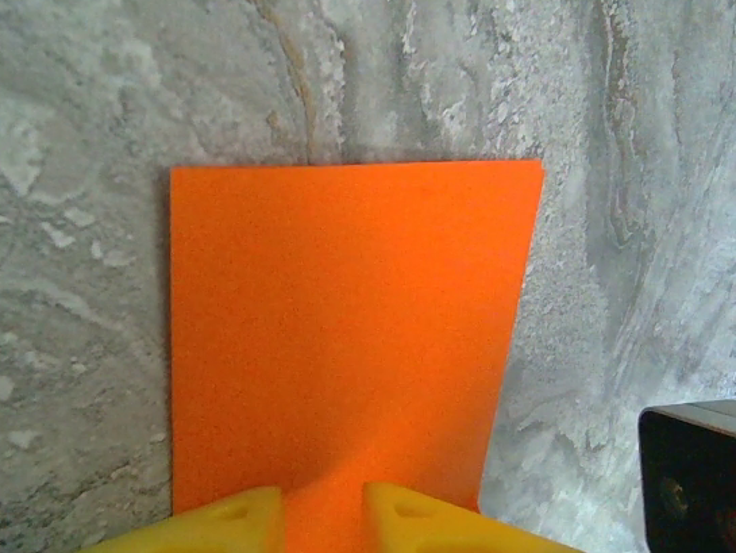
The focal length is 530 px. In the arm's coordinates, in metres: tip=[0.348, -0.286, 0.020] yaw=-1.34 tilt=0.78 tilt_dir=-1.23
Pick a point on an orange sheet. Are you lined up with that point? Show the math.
Orange sheet: pixel (345, 295)
Spot straight below the gripper: (298, 499)
Gap right in the image ~ 0.010 m
Gap up in the image ~ 0.037 m
Image right, in the arm's axes = (cos(yaw), sin(yaw)) = (cos(-1.34), sin(-1.34)) = (0.229, -0.973)
Image up, in the arm's axes = (-sin(yaw), cos(yaw)) = (0.973, 0.229)
Move = gap right * image right + gap up * image up = 0.010 * (0.229, -0.973) + 0.037 * (0.973, 0.229) = (0.038, -0.001) m
Target = tip + move = (0.348, -0.286) + (0.038, -0.001) = (0.386, -0.287) m
Length of the move = sqrt(0.038**2 + (-0.001)**2) = 0.038 m
Lined up (within 0.02 m)? 0.038 >= 0.02, so no
